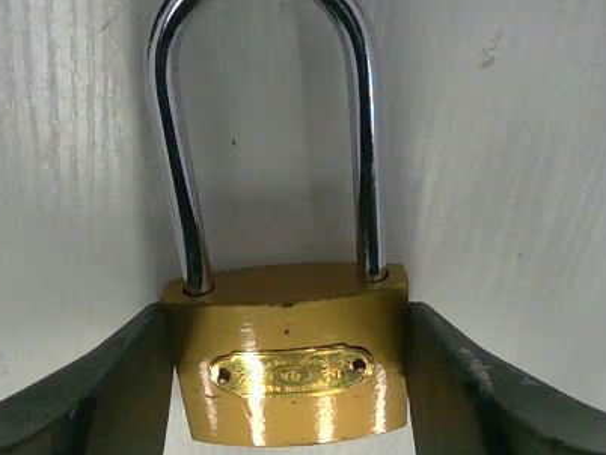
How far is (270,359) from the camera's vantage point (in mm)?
130

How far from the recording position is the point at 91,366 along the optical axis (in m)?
0.098

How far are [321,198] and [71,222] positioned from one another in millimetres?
58

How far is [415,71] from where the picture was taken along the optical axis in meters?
0.125

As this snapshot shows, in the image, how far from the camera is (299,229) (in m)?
0.140

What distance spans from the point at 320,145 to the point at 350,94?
14 mm

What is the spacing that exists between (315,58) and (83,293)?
0.258 feet

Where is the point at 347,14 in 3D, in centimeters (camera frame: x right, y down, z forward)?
(0.9, -4.1, 11.4)

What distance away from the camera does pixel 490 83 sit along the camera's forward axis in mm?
128

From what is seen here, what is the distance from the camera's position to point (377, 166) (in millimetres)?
129

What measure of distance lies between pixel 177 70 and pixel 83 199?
0.037m

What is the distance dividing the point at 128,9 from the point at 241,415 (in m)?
0.090

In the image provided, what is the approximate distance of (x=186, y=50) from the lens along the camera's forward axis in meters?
0.119

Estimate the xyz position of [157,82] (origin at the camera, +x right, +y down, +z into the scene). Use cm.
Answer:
(-2.9, -2.9, 11.7)

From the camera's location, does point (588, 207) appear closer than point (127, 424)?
No

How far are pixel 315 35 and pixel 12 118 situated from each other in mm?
65

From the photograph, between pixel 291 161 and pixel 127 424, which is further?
pixel 291 161

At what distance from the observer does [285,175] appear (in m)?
0.133

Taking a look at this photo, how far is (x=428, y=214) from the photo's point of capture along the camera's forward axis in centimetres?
14.1

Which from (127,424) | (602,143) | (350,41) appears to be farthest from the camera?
(602,143)

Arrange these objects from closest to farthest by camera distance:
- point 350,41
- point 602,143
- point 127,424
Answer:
point 127,424 < point 350,41 < point 602,143

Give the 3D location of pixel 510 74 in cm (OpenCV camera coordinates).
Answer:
(4.5, -3.3, 12.7)
